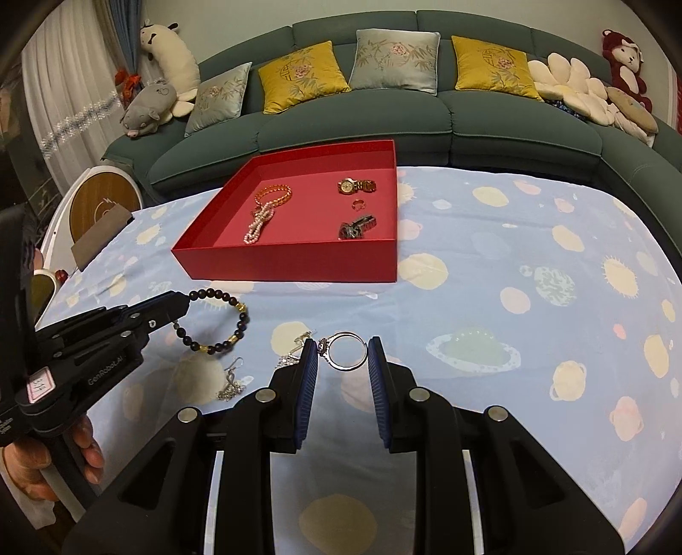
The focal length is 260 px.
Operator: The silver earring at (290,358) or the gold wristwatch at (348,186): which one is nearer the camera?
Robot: silver earring
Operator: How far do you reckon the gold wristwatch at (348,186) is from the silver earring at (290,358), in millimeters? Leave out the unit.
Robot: 241
